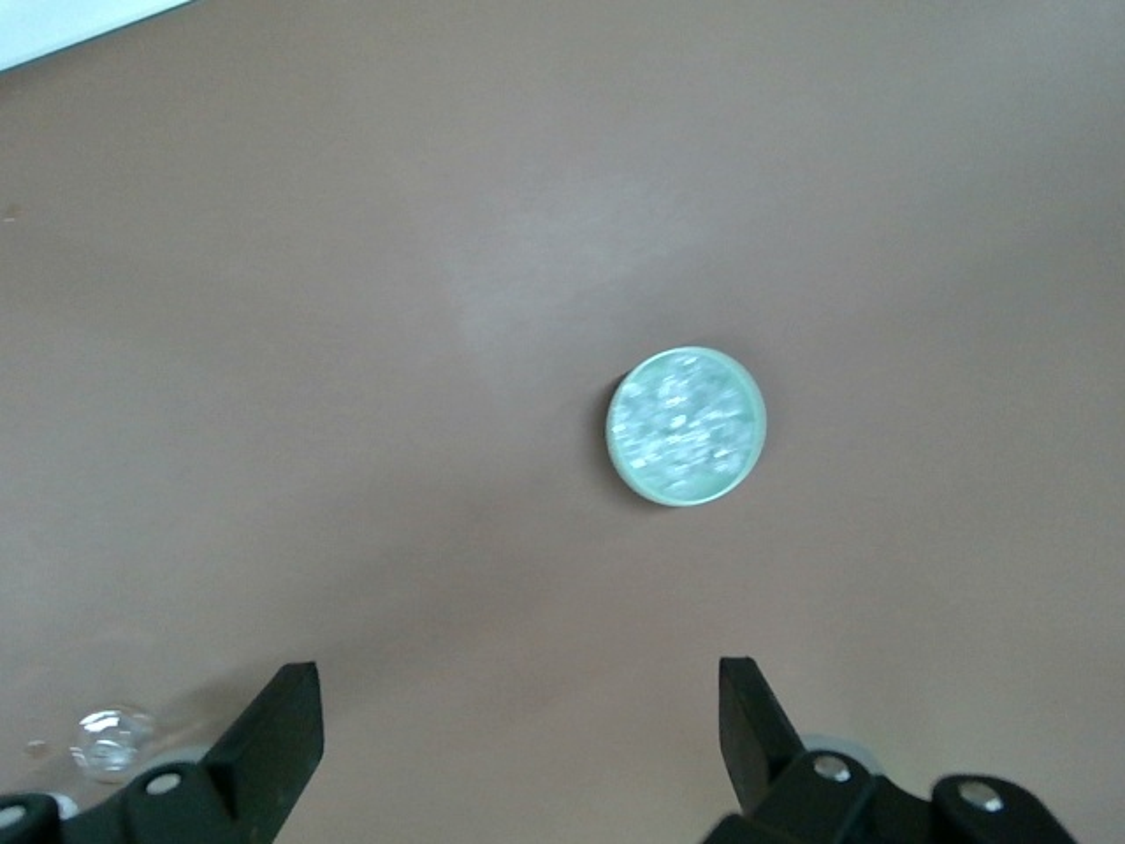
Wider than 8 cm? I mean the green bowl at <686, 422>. Yes
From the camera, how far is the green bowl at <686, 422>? ~23 in
